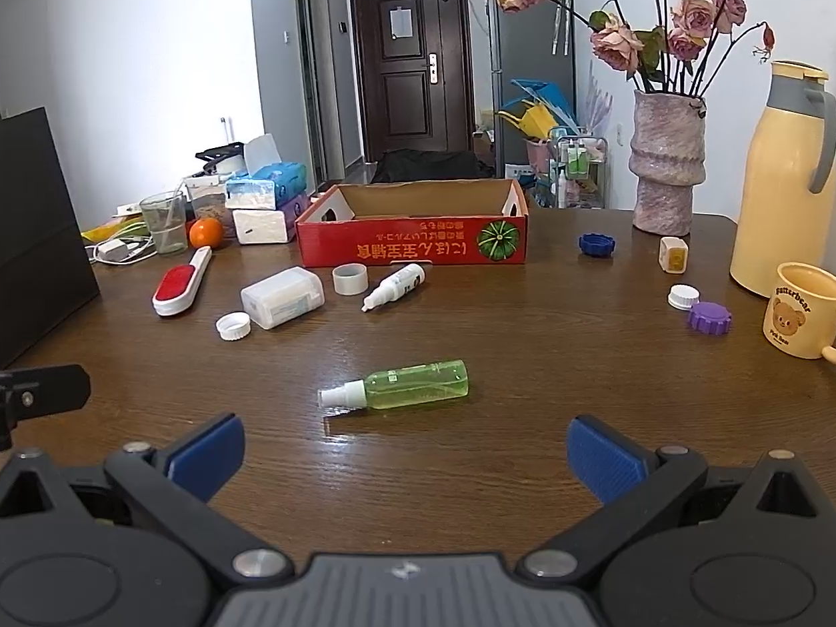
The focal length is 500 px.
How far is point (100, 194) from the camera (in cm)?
337.3
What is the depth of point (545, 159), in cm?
273.0
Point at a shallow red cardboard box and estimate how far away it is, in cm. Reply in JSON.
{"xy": [423, 221], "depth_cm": 68.1}
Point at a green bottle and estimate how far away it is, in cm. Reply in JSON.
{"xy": [385, 389], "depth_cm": 42.0}
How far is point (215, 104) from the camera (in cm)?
291.9
